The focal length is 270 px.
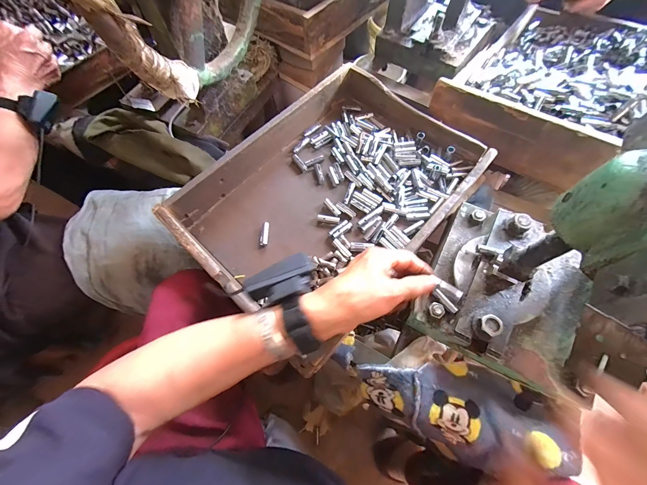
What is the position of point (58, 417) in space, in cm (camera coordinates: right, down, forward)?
(-19.4, 12.8, 19.9)

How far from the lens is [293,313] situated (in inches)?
9.79

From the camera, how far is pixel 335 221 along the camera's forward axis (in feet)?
1.501

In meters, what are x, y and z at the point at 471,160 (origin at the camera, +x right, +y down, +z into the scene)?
(0.259, -0.144, 0.475)

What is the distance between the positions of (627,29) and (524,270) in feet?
2.430

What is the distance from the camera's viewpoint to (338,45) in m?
0.884

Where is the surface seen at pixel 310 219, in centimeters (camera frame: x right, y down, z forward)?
(-2.2, -4.0, 46.8)

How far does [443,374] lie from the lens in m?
0.363

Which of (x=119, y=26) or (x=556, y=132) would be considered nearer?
(x=119, y=26)

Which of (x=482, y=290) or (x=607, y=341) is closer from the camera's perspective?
(x=607, y=341)

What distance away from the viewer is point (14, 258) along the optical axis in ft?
1.512

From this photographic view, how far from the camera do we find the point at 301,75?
83.3 centimetres

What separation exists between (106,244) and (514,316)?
0.616m

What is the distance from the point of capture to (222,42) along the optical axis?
54.4cm

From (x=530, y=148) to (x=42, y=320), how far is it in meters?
0.947

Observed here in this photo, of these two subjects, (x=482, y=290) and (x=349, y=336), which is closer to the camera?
(x=482, y=290)

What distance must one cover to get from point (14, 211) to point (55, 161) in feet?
1.191

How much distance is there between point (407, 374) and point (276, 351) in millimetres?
201

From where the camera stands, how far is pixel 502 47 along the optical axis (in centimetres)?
64.4

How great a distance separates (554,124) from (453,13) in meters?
0.386

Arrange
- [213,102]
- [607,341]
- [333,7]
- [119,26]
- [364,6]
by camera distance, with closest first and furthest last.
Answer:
1. [607,341]
2. [119,26]
3. [213,102]
4. [333,7]
5. [364,6]

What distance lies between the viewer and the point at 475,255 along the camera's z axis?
0.384 meters

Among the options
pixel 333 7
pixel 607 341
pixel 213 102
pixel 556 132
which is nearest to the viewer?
pixel 607 341
